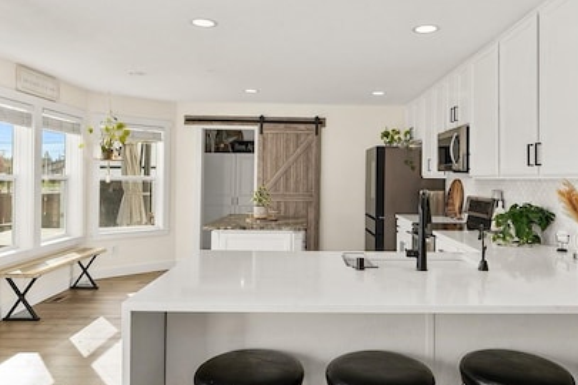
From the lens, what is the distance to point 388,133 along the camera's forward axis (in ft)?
17.4

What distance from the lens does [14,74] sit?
4.27 metres

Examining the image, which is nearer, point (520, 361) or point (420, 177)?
point (520, 361)

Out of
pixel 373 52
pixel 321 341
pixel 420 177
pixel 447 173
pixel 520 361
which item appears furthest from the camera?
pixel 420 177

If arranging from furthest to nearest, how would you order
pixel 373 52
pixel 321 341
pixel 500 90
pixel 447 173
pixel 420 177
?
pixel 420 177, pixel 447 173, pixel 373 52, pixel 500 90, pixel 321 341

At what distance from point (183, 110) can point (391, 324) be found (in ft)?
16.5

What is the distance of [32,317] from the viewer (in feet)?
13.9

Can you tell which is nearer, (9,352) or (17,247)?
(9,352)

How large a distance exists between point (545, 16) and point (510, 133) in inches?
27.7

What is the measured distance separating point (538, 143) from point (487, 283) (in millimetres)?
963

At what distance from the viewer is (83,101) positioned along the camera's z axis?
5.52m

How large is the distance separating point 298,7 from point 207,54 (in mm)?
1298

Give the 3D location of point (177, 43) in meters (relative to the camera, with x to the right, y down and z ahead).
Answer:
(-0.81, -1.10, 3.34)

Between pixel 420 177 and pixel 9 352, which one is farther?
pixel 420 177

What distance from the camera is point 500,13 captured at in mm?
2499

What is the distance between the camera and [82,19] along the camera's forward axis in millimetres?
2850

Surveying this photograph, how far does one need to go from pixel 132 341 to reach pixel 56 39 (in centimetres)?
262

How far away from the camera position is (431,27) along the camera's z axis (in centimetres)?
280

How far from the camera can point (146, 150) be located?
6158mm

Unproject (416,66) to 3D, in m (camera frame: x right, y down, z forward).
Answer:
(1.10, -1.09, 3.80)

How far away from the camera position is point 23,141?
15.1 ft

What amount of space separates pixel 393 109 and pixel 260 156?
6.45ft

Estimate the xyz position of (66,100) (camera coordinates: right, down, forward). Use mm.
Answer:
(-2459, -1032, 5163)
